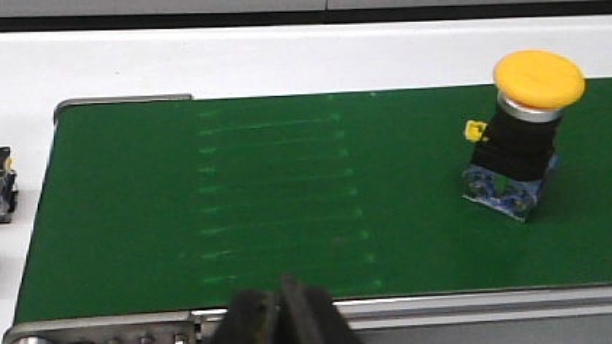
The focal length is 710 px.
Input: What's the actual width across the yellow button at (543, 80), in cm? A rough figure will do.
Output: About 4cm across.
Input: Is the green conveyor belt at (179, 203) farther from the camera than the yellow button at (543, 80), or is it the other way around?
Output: The green conveyor belt, I'd say.
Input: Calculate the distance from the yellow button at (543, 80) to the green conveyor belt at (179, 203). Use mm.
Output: Approximately 179mm.
